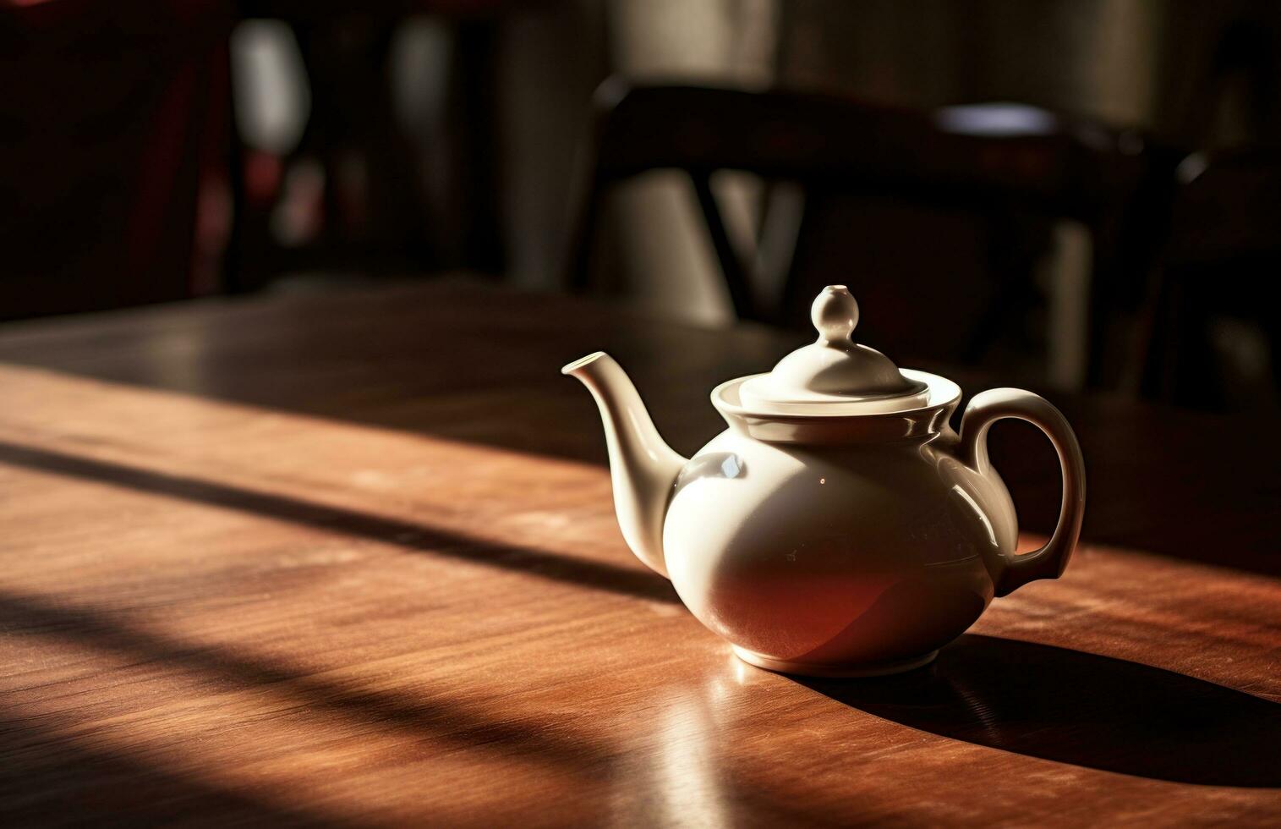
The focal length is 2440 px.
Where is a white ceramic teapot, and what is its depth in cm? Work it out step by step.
Position in the image: (831, 505)
Edges: (612, 478), (1077, 532)
Apparent span = √((1077 − 612)² + (532 − 478)²) = 468 px
Real span ≈ 19.8 cm
Depth = focal length × real span ÷ apparent span = 2440 × 19.8 ÷ 468 = 103.2 cm
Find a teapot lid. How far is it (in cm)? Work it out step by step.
Position in the image: (833, 370)
Edges: (741, 385), (924, 383)
Apparent span = √((924 − 741)² + (385 − 383)²) = 183 px
Real span ≈ 7.7 cm
Depth = focal length × real span ÷ apparent span = 2440 × 7.7 ÷ 183 = 102.7 cm
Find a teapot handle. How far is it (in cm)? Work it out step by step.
Position in the image: (1067, 463)
Edges: (1006, 388), (1054, 578)
Apparent span = √((1054 − 1006)² + (578 − 388)²) = 196 px
Real span ≈ 8.4 cm
Depth = focal length × real span ÷ apparent span = 2440 × 8.4 ÷ 196 = 104.6 cm
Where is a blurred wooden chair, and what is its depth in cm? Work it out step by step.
Position in the image: (890, 171)
Edges: (593, 145), (1152, 211)
Apparent span = √((1152 − 593)² + (211 − 145)²) = 563 px
Real span ≈ 47.0 cm
Depth = focal length × real span ÷ apparent span = 2440 × 47.0 ÷ 563 = 203.7 cm
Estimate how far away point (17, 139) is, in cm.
269.2
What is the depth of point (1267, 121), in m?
2.82
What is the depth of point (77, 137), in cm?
275.2
